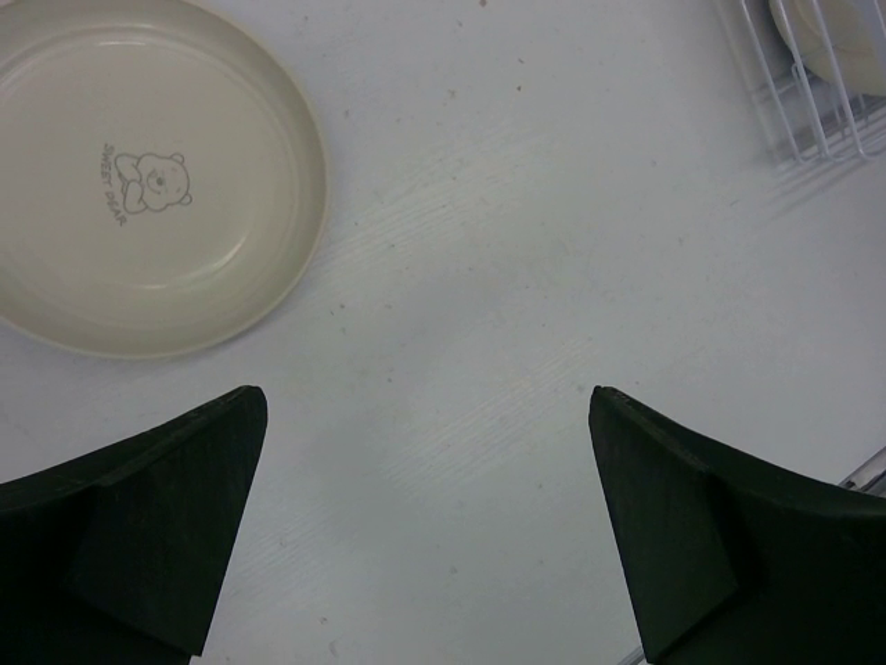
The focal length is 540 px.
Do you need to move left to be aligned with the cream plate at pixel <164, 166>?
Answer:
yes
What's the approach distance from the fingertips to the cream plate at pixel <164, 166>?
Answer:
roughly 0.200 metres
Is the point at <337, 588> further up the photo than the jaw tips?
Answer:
no
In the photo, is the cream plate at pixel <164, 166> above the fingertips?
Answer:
yes
